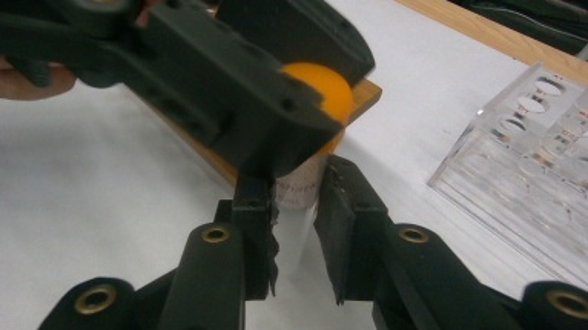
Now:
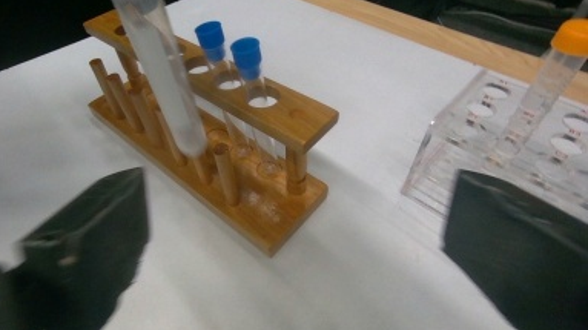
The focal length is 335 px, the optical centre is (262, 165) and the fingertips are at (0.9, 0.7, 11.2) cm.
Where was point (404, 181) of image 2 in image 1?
[433, 173]
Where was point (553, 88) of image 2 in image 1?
out of view
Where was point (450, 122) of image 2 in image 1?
[498, 113]
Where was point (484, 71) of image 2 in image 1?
[538, 64]
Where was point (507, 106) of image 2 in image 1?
[560, 104]
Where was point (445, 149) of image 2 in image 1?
[480, 144]
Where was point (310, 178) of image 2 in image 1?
[335, 158]
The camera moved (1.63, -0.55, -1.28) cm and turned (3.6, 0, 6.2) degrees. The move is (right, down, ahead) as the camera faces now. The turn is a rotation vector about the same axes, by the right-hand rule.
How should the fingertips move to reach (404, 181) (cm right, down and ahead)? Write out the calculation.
Match in image 1: (433, 173)
Lens distortion: small
Corrected for the turn = (433, 173) rotated by (-3.6, 0, -6.2) degrees = (434, 175)
Disparity in x = 434 - 404 = 30 px
Pixels from centre = 434 - 262 = 172 px
Depth = (focal length * move right - pixels from centre * move ahead) / disparity = (335 * 1.63 - 172 * (-1.28)) / 30 = (546.05 - (-220.16)) / 30 = 766.21 / 30 = 25.5 cm
Right of the camera = (x - centre x) * depth / focal length = (404 - 262) * 25.5 / 335 = 10.8 cm
Down from the camera = (y - centre y) * depth / focal length = (181 - 165) * 25.5 / 335 = 1.2 cm
Offset = (right, down, depth) - fingertips = (10.8, 1.2, 25.5) - (0.9, 0.7, 11.2) = (9.9, 0.5, 14.3) cm
Is that point where the fingertips would close? no
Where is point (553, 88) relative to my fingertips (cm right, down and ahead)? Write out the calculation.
Match in image 1: out of view, so can't triangulate
Depth by eye ≈ 19.5 cm
Right of the camera ≈ 17.1 cm
Down from the camera ≈ -4.5 cm
Offset = (right, down, depth) - fingertips = (17.1, -4.5, 19.5) - (0.9, 0.7, 11.2) = (16.2, -5.2, 8.3) cm
Is that point where the fingertips would close? no
